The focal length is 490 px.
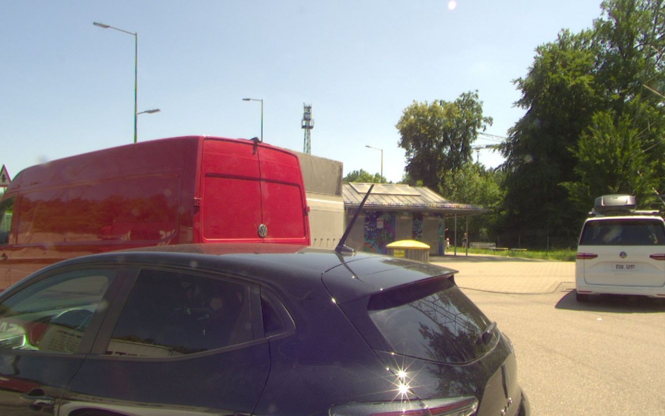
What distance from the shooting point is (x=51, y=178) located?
689 cm

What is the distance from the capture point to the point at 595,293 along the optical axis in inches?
392

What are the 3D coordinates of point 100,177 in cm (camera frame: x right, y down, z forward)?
(-283, -35, 608)

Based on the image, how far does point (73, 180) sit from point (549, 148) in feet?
161

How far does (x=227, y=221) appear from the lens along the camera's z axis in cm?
520

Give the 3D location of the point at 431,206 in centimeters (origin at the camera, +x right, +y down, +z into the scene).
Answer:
(579, -9, 2859)

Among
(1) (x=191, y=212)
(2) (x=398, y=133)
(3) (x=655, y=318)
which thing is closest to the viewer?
(1) (x=191, y=212)

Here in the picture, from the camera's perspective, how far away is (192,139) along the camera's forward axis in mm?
5118

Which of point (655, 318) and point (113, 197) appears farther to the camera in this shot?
point (655, 318)

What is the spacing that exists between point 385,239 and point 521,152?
27.6 m

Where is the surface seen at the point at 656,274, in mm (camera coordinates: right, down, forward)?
(6396, 1255, 9465)

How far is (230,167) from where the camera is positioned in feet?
17.3

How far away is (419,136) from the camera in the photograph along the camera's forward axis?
203 feet

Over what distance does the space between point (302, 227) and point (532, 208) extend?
1994 inches

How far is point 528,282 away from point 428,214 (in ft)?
48.1

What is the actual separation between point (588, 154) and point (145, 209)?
34.3 meters

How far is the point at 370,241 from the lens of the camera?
96.3 feet

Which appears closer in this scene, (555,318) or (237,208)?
(237,208)

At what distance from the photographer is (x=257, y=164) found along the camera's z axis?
560 cm

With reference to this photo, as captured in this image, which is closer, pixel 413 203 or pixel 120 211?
pixel 120 211

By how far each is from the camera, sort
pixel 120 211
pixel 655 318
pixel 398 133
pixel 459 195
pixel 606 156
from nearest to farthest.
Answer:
pixel 120 211 < pixel 655 318 < pixel 606 156 < pixel 459 195 < pixel 398 133

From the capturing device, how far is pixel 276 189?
5.82 metres

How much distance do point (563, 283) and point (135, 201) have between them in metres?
13.8
